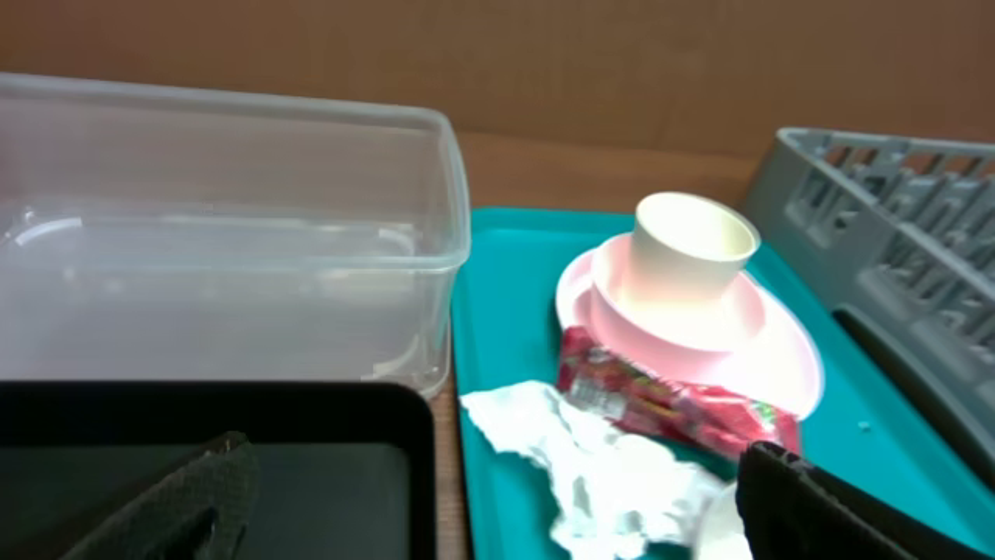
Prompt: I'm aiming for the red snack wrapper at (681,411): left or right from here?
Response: right

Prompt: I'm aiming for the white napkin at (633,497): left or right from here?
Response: right

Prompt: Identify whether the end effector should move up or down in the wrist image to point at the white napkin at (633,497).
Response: down

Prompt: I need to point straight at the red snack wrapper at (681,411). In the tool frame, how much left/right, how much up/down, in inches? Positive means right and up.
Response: (3.9, -4.3)

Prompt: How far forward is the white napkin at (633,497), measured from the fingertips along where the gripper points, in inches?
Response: 4.2

